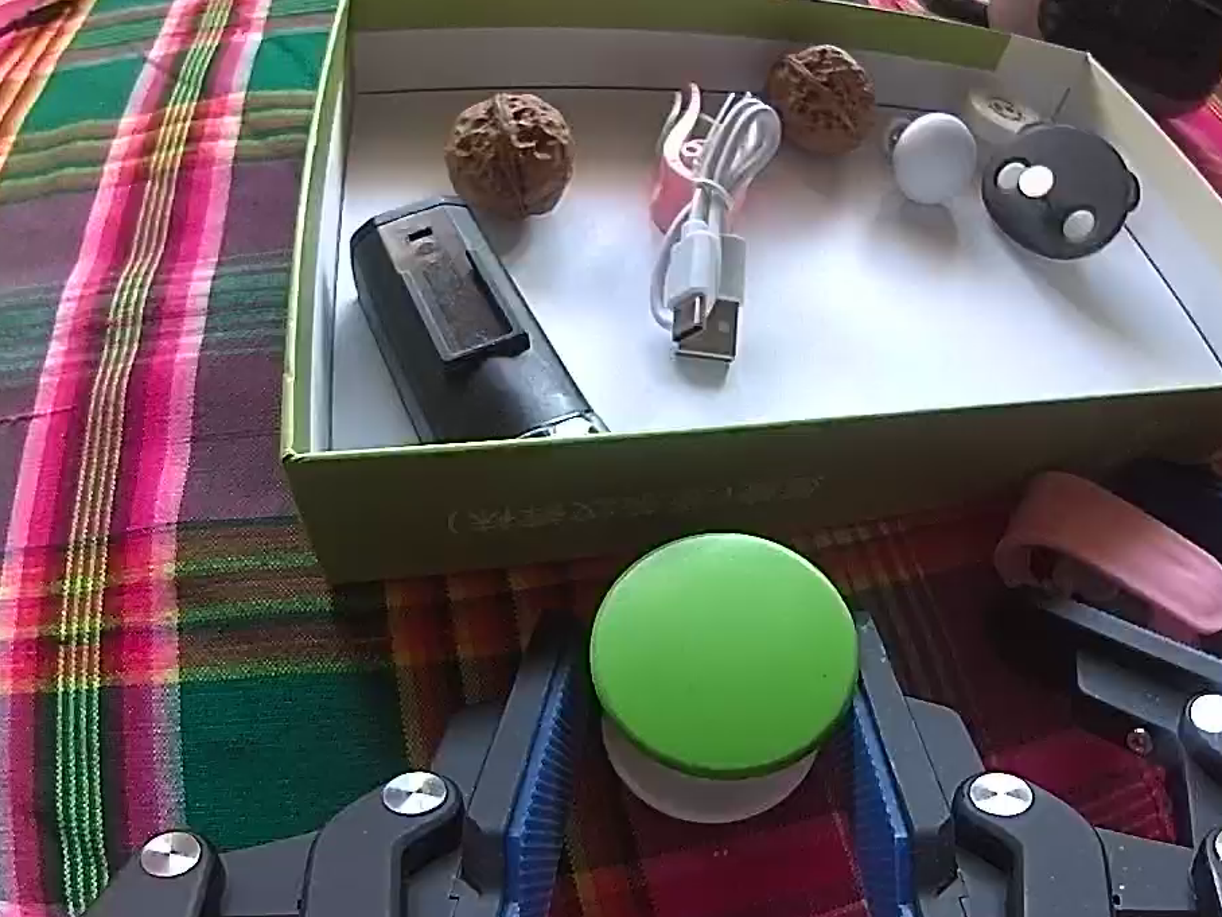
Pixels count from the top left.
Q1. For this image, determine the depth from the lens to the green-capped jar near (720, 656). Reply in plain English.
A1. The depth of the green-capped jar near (720, 656) is 10.0 cm.

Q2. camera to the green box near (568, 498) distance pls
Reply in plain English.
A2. The range from the camera to the green box near (568, 498) is 11.8 cm.

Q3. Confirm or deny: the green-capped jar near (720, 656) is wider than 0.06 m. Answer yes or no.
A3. No

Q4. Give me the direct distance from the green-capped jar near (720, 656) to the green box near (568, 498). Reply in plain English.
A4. The real-world distance between the green-capped jar near (720, 656) and the green box near (568, 498) is approximately 3.3 cm.

